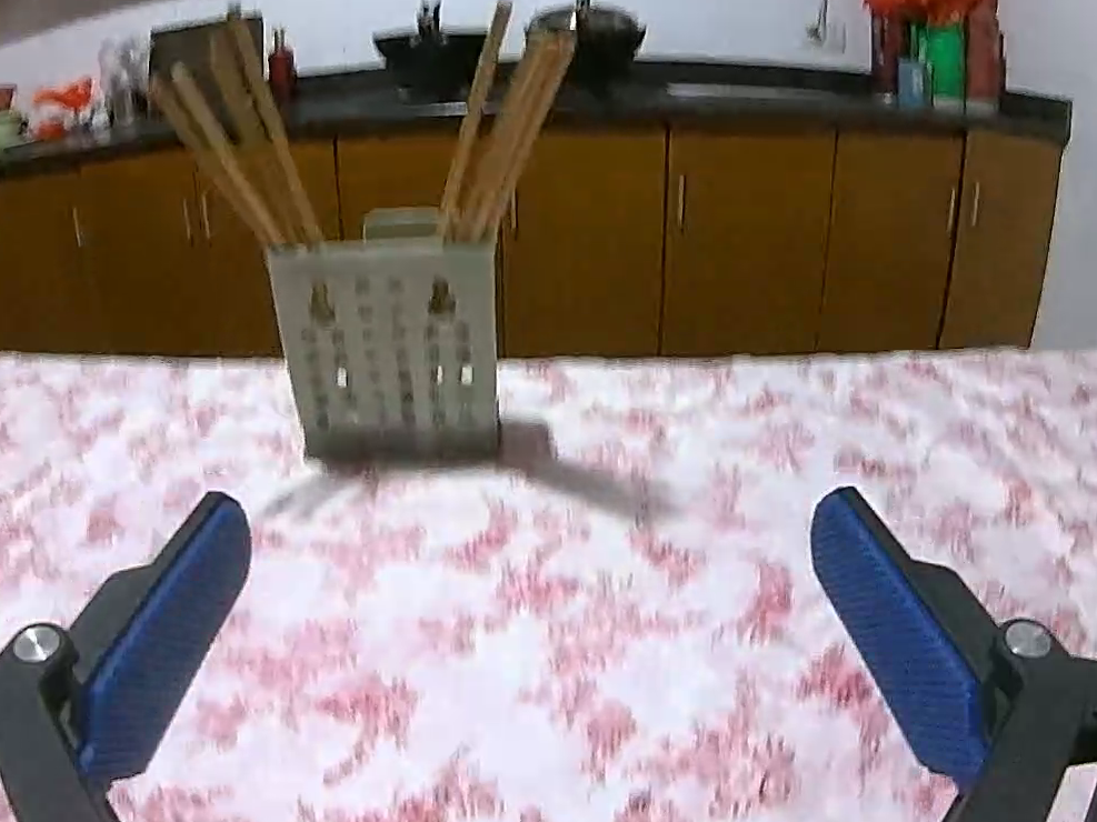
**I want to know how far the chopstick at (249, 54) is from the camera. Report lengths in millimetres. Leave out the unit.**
320

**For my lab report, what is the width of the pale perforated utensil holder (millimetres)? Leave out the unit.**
131

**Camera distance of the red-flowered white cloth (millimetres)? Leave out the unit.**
239

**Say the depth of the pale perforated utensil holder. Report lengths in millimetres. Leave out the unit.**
399

